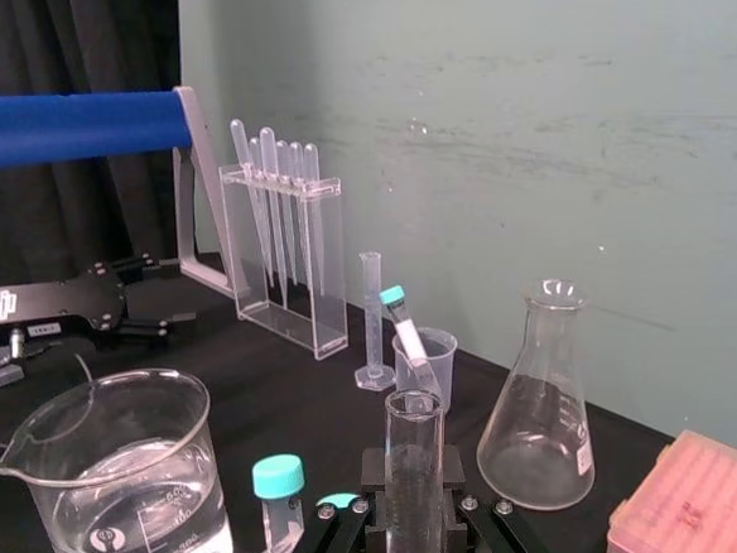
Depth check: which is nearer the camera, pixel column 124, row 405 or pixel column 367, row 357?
Pixel column 124, row 405, it seems.
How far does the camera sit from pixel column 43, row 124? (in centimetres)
About 53.4 centimeters from the camera.
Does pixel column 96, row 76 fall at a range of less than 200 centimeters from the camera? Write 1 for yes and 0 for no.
1
